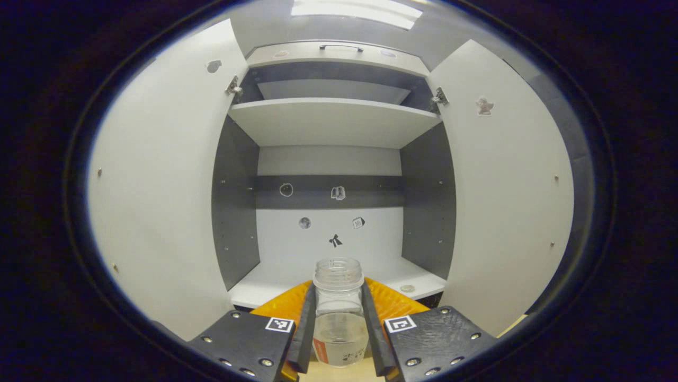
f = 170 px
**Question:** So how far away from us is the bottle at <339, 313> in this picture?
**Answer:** The bottle at <339, 313> sits about 3.4 inches away.

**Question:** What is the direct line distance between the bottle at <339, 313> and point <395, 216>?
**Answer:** Roughly 21.8 inches in a straight line.

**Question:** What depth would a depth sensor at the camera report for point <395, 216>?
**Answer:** Its depth is about 23.5 inches.

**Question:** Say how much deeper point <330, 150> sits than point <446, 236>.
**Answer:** Estimated 9.1 inches.

